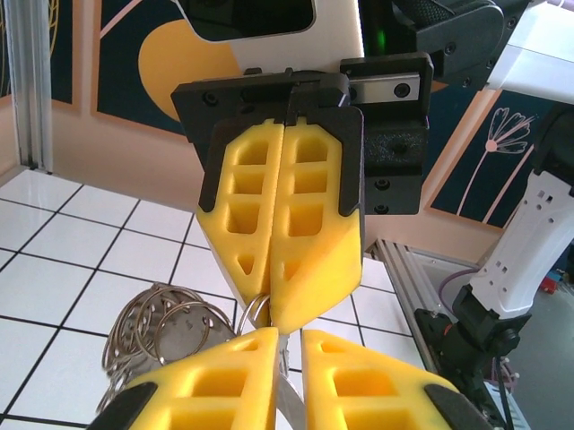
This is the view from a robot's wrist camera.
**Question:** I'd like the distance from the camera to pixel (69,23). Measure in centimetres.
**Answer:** 56.8

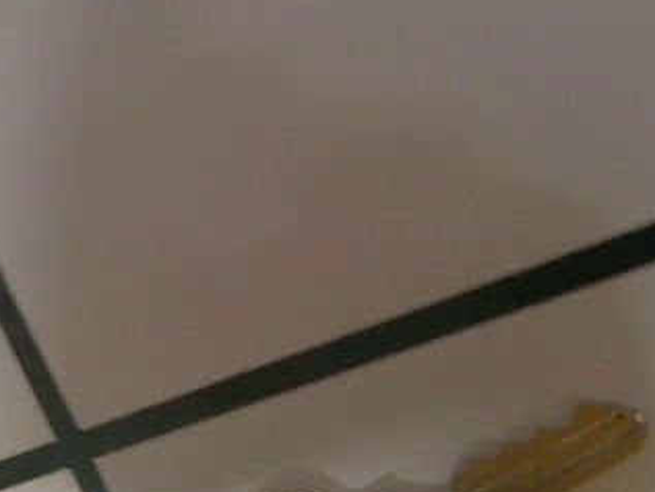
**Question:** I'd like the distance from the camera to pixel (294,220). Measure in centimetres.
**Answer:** 9.0

